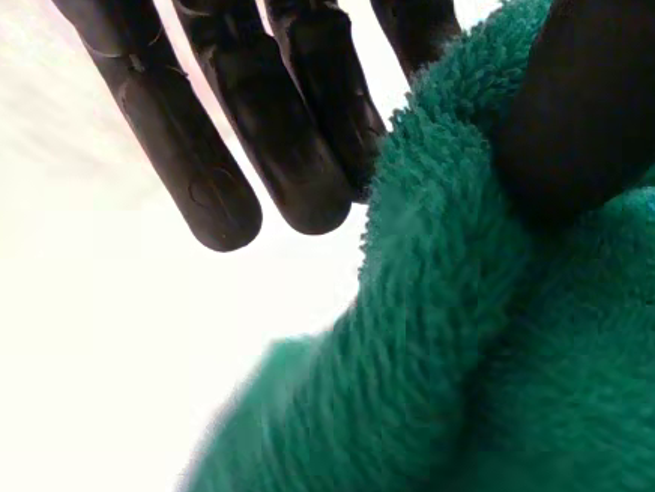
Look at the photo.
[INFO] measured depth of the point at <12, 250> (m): 0.46
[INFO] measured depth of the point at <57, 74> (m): 0.46
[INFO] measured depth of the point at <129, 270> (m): 0.45
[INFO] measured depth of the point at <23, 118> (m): 0.45
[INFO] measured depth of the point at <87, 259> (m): 0.48
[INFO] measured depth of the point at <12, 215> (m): 0.45
